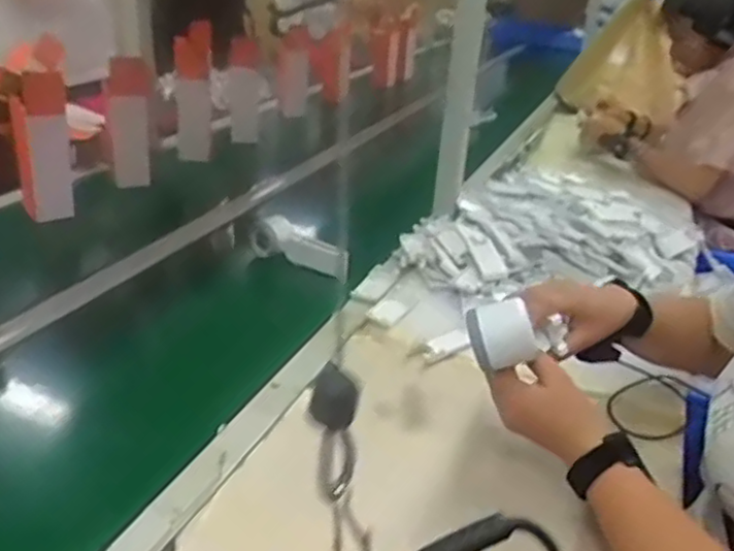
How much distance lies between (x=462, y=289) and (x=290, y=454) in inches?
15.79

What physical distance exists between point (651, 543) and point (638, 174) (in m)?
1.372

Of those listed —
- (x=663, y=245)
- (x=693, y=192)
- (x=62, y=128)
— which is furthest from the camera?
(x=693, y=192)

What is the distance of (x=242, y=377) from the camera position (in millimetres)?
1271

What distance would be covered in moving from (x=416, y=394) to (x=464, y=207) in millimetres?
598

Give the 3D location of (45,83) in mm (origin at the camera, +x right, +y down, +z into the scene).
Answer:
(-489, -293, 1080)

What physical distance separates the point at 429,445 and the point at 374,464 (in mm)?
59

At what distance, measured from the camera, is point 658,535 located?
0.604 meters

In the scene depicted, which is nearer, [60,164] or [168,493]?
[168,493]

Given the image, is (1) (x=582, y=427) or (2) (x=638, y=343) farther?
(2) (x=638, y=343)

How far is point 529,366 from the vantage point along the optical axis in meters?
0.654

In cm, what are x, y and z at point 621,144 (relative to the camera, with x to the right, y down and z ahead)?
(66.2, -34.0, 184.8)

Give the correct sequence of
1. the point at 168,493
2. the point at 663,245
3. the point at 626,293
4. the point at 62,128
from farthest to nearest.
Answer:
the point at 663,245, the point at 62,128, the point at 626,293, the point at 168,493

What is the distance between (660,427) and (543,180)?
2.533 ft

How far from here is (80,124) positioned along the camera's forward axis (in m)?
1.367

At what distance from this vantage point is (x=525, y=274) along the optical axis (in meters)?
1.066

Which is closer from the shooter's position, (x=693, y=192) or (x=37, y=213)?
(x=37, y=213)

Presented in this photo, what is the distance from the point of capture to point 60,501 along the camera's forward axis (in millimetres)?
1097

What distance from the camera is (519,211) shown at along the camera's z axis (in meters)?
1.311

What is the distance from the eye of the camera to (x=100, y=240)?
5.076ft

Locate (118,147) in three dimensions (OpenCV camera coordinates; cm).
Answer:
(-46.5, -24.0, 132.4)

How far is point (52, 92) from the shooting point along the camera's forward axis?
109.0 cm

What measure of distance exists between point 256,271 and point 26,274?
0.455 metres
